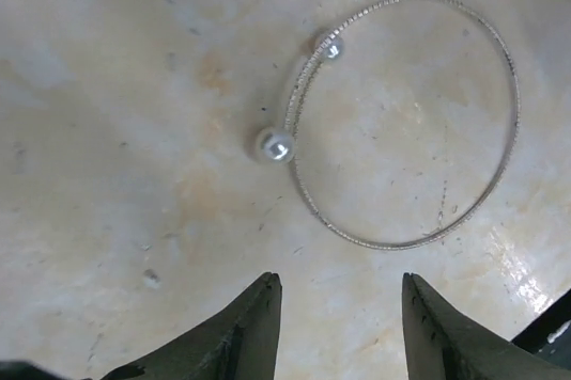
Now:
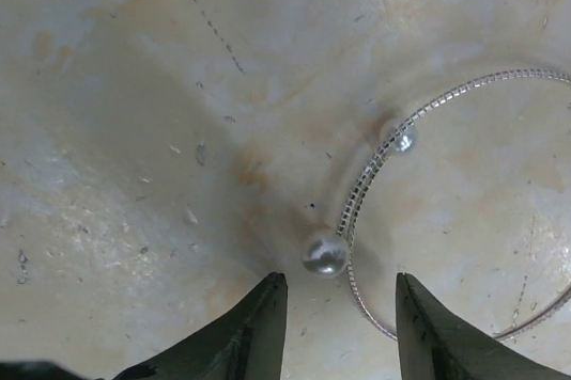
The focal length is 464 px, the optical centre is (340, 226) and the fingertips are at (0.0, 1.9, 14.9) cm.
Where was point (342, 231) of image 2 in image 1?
[287, 127]
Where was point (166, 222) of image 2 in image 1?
[141, 121]
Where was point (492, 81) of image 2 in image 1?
[399, 0]
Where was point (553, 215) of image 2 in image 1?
[462, 125]
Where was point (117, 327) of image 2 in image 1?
[99, 218]
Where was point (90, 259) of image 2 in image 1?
[76, 154]
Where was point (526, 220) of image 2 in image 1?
[440, 129]
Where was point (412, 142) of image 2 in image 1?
[340, 51]
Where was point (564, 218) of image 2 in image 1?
[470, 129]
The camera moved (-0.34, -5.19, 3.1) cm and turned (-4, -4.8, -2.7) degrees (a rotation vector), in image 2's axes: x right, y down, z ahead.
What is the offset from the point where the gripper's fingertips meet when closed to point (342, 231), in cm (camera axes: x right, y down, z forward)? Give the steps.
Match in image 1: (287, 127)
Lens distortion: small
With the camera's turn undone = (287, 127) rotated by (4, 4.8, 2.7) degrees = (331, 92)
Disparity in y = 92 − 231 = -139 px
Pixels from centre = 92 − 226 = -134 px
Depth = (focal length × move down − pixels from centre × move ahead) ÷ disparity = (464 × (-5.19) − (-134) × 3.1) ÷ (-139) = (-2408.16 − (-415.4)) ÷ (-139) = -1992.76 ÷ (-139) = 14.3 cm
Right of the camera = (x − centre x) × depth ÷ focal length = (342 − 340) × 14.3 ÷ 464 = 0.1 cm
Down from the camera = (y − centre y) × depth ÷ focal length = (231 − 226) × 14.3 ÷ 464 = 0.2 cm
Offset = (right, down, depth) − fingertips = (0.1, 0.2, 14.3) − (0.0, 1.9, 14.9) = (0.1, -1.7, -0.6) cm
Would the fingertips close on that exact spot? maybe
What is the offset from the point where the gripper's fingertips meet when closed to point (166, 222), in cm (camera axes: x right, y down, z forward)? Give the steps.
Match in image 1: (141, 121)
Lens distortion: small
With the camera's turn undone = (141, 121) rotated by (4, 4.8, 2.7) degrees = (188, 82)
Disparity in y = 82 − 222 = -140 px
Pixels from centre = 82 − 226 = -144 px
Depth = (focal length × move down − pixels from centre × move ahead) ÷ disparity = (464 × (-5.19) − (-144) × 3.1) ÷ (-140) = (-2408.16 − (-446.4)) ÷ (-140) = -1961.76 ÷ (-140) = 14.0 cm
Right of the camera = (x − centre x) × depth ÷ focal length = (166 − 340) × 14.0 ÷ 464 = -5.2 cm
Down from the camera = (y − centre y) × depth ÷ focal length = (222 − 226) × 14.0 ÷ 464 = -0.1 cm
Offset = (right, down, depth) − fingertips = (-5.2, -0.1, 14.0) − (0.0, 1.9, 14.9) = (-5.2, -2.0, -0.9) cm
Would the fingertips close on that exact spot? no
